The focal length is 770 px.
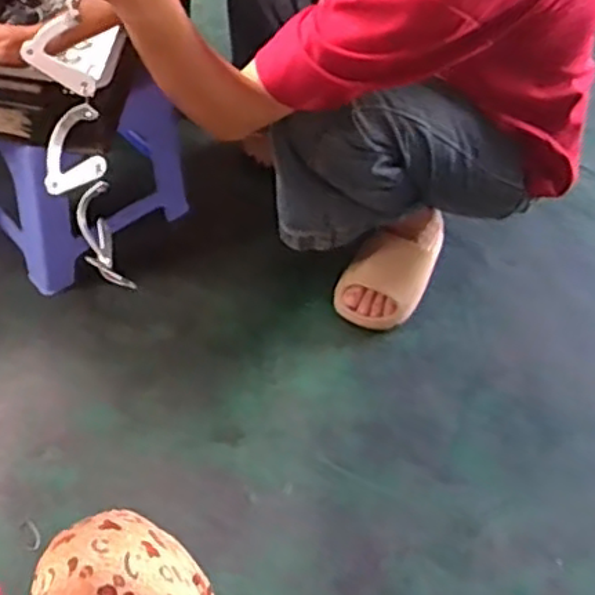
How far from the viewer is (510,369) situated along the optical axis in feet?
3.656

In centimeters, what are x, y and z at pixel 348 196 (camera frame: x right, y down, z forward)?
(5.9, -12.4, 94.4)

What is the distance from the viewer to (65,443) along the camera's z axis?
0.919m

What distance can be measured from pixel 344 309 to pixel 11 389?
460mm

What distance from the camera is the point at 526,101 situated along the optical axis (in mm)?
923

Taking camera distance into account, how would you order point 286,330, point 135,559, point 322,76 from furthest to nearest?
1. point 286,330
2. point 322,76
3. point 135,559

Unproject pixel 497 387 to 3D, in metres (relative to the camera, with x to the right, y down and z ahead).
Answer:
(0.263, 0.117, 1.102)

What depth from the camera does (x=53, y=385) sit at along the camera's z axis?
0.971 m

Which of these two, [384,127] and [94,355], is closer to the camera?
[384,127]

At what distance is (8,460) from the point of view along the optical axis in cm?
88.9

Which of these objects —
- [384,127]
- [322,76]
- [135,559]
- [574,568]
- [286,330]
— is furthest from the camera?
[286,330]

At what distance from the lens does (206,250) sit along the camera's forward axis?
1.134 meters

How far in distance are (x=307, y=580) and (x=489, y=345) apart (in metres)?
0.423

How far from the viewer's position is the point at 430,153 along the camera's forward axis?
895 millimetres

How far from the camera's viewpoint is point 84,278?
42.16 inches

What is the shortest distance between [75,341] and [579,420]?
0.674 m

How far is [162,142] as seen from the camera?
3.488ft

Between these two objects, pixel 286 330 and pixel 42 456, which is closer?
pixel 42 456

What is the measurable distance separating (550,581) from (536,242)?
0.482m

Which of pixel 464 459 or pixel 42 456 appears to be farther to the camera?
pixel 464 459

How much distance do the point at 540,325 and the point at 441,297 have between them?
0.140 metres

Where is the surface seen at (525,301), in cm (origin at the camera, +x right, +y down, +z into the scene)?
(32.1, 0.2, 117.4)

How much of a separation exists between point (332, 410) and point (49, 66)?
21.95 inches
